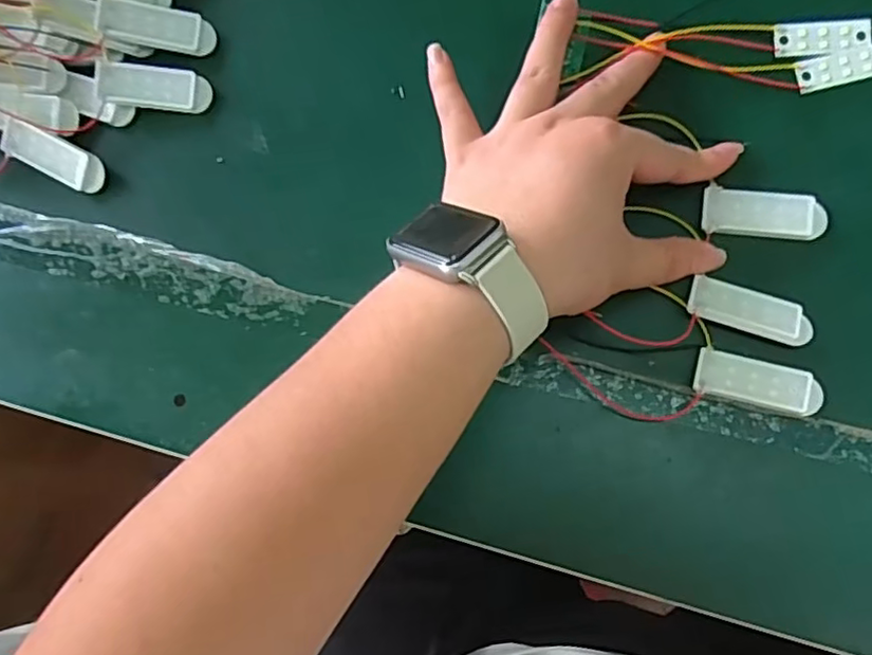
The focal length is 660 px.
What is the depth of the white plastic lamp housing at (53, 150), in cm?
35.4
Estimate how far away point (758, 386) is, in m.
0.306
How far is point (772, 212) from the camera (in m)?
0.316
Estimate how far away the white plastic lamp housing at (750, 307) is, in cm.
31.0
